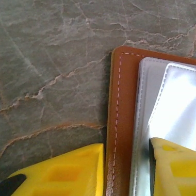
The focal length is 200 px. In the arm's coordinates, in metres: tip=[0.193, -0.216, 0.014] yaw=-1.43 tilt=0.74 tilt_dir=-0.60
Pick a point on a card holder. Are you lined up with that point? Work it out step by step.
Card holder: at (119, 120)
Going straight down, the gripper lands at: (127, 149)
Offset right in the picture ≈ -0.004 m
Offset up in the picture ≈ 0.014 m
Picture right, in the arm's axes = (cos(yaw), sin(yaw)) = (cos(-1.43), sin(-1.43)) = (0.140, -0.990)
Picture up, in the arm's axes = (-sin(yaw), cos(yaw)) = (0.990, 0.140)
Move = offset right × picture right + offset up × picture up = -0.004 × (0.140, -0.990) + 0.014 × (0.990, 0.140) = (0.013, 0.006) m
Target = tip + move = (0.193, -0.216) + (0.013, 0.006) = (0.206, -0.210) m
Length of the move = √(0.013² + 0.006²) = 0.014 m
Lined up (within 0.02 m)? 0.014 < 0.02, so yes
